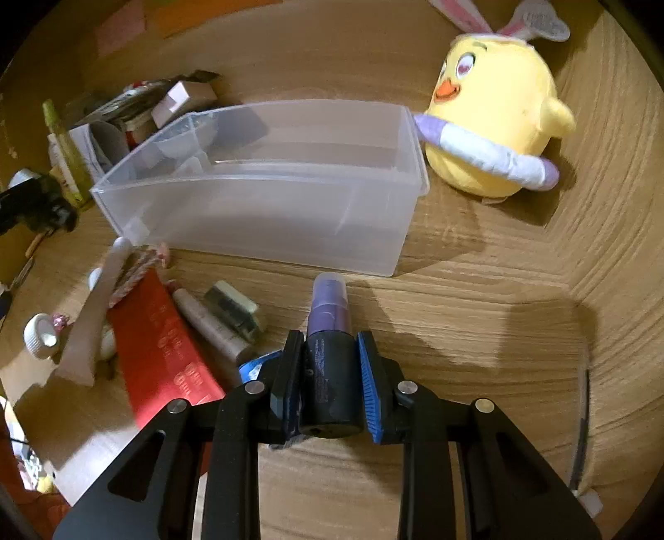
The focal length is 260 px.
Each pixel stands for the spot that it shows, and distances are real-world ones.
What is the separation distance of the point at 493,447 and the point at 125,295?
21.1 centimetres

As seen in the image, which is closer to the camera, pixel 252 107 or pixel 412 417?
pixel 412 417

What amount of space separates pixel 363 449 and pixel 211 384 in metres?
0.08

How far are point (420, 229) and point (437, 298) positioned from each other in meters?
0.07

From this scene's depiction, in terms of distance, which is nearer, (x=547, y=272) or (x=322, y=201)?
(x=322, y=201)

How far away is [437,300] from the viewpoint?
0.16 metres

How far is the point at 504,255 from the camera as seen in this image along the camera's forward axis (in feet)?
0.59

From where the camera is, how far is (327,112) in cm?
22.0

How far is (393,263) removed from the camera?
0.516 ft

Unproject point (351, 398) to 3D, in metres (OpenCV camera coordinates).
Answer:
(0.009, 0.044, 0.084)

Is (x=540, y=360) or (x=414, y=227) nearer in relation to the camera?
(x=540, y=360)

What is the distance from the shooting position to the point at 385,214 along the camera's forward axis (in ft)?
0.41

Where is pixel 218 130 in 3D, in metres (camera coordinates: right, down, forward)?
(-0.129, -0.172, 0.249)

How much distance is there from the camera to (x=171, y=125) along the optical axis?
0.21 metres

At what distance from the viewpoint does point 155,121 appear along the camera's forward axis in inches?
9.97

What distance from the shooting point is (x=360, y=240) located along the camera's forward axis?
5.74 inches

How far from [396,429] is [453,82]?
0.25 meters

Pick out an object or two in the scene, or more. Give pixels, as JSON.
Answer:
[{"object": "blue packet", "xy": [255, 366]}]
